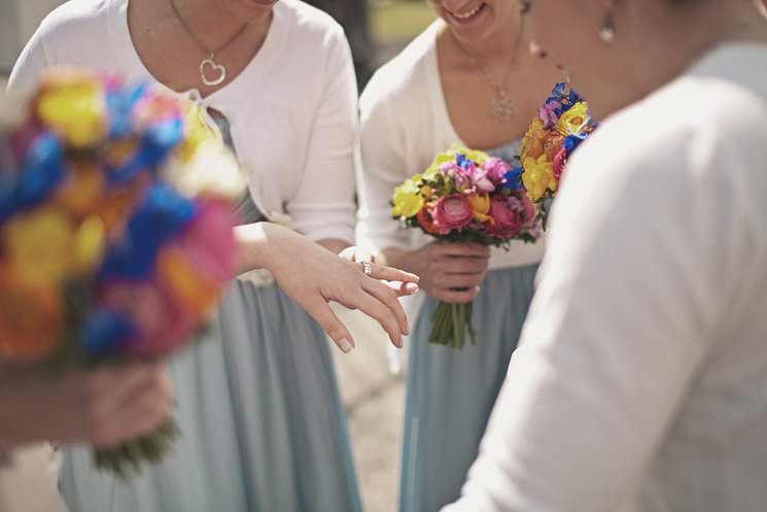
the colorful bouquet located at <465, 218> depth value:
186.1 centimetres
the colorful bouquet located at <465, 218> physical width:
18.0 centimetres
